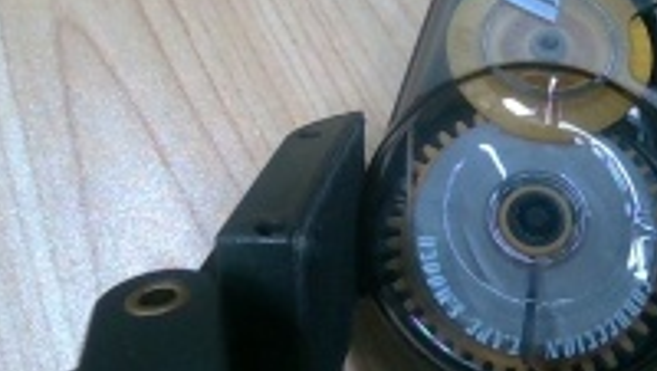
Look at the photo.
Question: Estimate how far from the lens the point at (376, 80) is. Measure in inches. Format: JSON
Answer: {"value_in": 4.7}

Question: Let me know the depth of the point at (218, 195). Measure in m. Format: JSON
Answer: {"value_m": 0.118}

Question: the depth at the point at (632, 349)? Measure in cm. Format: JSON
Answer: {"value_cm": 7.7}

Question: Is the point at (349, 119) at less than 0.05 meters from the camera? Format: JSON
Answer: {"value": false}

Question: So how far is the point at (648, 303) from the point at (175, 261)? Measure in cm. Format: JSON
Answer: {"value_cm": 7.0}

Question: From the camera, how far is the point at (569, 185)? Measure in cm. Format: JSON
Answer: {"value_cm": 8.0}

